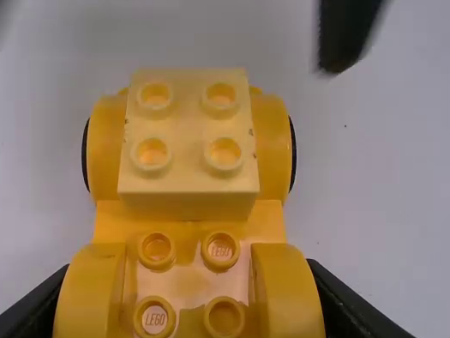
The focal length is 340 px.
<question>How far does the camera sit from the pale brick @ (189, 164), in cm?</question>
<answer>The pale brick @ (189, 164) lies at roughly 7.6 centimetres from the camera.</answer>
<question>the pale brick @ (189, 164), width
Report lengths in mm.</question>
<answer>From the image, the width of the pale brick @ (189, 164) is estimated at 31 millimetres.</answer>
